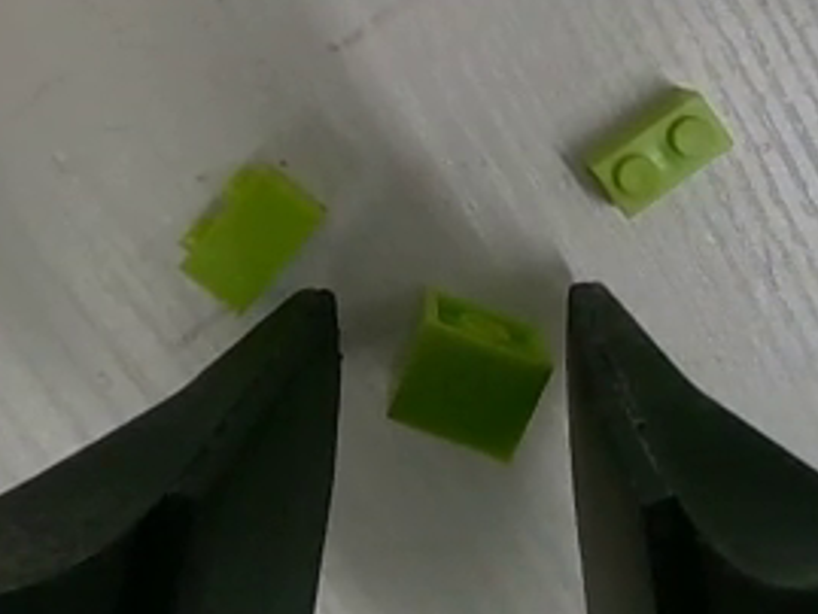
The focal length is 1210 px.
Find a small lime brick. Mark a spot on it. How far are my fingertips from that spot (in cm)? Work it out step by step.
Where the fingertips would meet: at (453, 316), depth ≈ 14.9 cm
Small lime brick: at (263, 220), depth ≈ 14.6 cm
Forward = object depth − fingertip depth = 14.6 − 14.9 = -0.3 cm
Right of the fingertips ≈ -2.3 cm
Down from the fingertips ≈ -1.2 cm
Distance = √(forward² + right² + down²) = √((-0.3)² + (-2.3)² + (-1.2)²) = 2.6 cm
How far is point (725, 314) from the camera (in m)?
0.16
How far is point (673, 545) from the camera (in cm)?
7.3
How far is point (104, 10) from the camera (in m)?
0.14
